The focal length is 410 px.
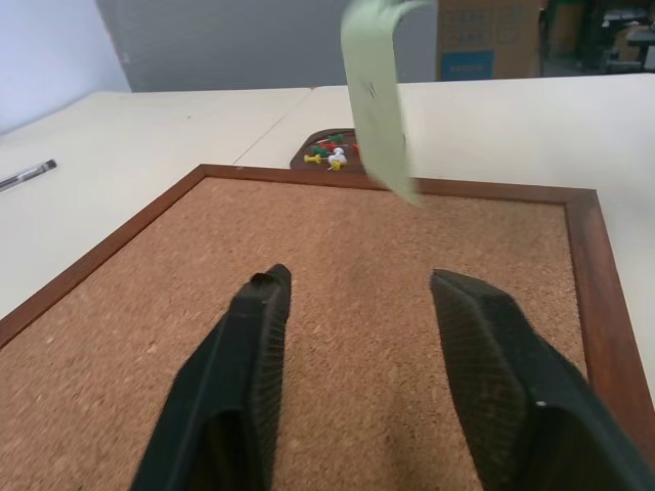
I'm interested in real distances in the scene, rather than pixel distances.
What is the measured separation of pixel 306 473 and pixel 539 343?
0.098 metres

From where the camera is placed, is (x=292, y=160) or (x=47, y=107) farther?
(x=47, y=107)

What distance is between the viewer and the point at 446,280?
99mm

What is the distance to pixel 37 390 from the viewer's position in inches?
6.87

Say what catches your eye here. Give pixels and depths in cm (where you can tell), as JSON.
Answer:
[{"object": "dark tray", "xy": [307, 162], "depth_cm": 33.1}, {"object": "pale green note", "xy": [374, 91]}]

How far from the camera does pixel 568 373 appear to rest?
65 mm

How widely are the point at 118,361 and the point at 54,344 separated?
0.041 metres

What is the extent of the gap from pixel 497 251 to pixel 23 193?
413 mm

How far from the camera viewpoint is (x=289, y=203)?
27.9 cm

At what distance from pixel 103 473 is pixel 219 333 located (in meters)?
0.109

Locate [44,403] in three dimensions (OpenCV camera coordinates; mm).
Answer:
(-119, 65, 169)

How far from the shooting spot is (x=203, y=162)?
38.2 cm

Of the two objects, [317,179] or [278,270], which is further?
[317,179]

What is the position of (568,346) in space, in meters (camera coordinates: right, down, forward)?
(0.098, 0.039, 0.162)

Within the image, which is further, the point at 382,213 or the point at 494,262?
the point at 382,213

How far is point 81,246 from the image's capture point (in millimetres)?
284

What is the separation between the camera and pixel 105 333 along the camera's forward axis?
0.646ft

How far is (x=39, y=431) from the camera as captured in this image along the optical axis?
0.158 metres
